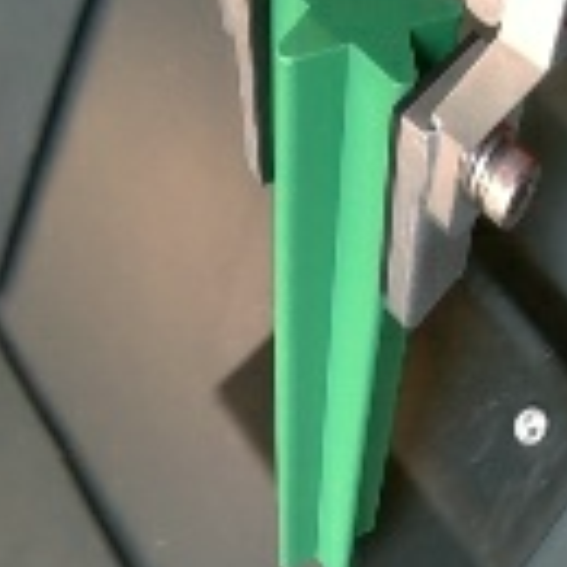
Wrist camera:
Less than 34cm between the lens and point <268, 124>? yes
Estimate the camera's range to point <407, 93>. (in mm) Depth: 117mm.
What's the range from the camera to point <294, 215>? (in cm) It's about 14.2cm away.
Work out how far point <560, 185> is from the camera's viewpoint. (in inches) 9.1in.
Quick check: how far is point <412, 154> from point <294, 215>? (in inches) 1.4in or so.
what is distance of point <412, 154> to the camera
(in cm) The camera is 11.2cm from point <412, 154>.
